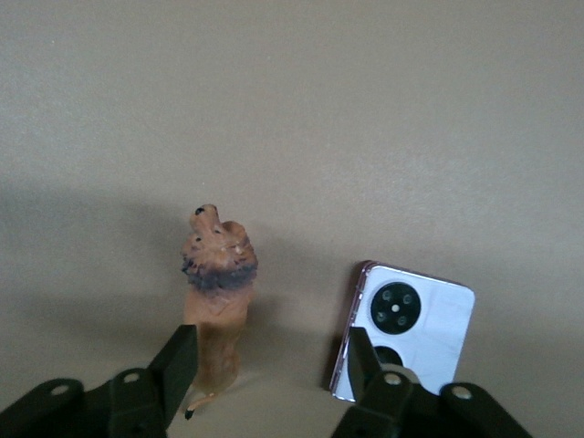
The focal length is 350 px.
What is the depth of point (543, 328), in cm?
23.6
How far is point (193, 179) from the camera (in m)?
0.201
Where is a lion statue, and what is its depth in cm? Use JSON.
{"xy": [216, 302], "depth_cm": 15.3}
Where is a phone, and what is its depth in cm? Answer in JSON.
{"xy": [408, 331], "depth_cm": 20.8}
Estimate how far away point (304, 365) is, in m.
0.216
